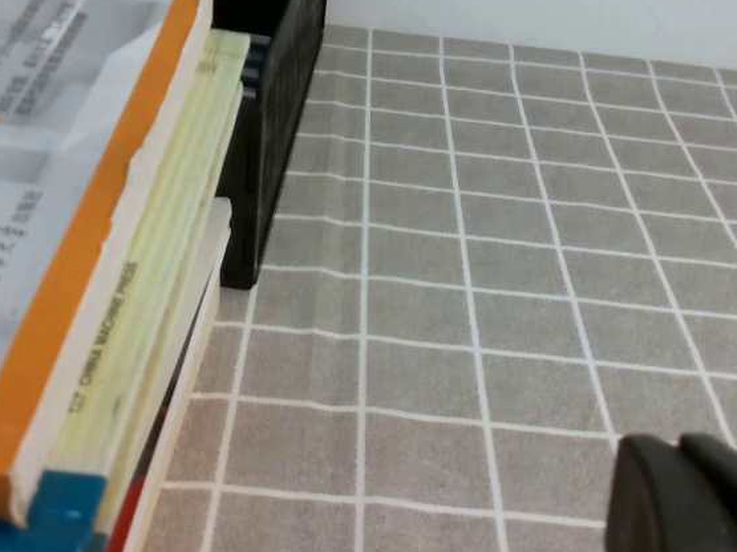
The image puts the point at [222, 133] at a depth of 0.23 meters.
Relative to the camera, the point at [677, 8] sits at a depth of 0.59 meters.
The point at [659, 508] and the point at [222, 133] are 0.17 meters apart.
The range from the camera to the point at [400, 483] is 0.30 meters.
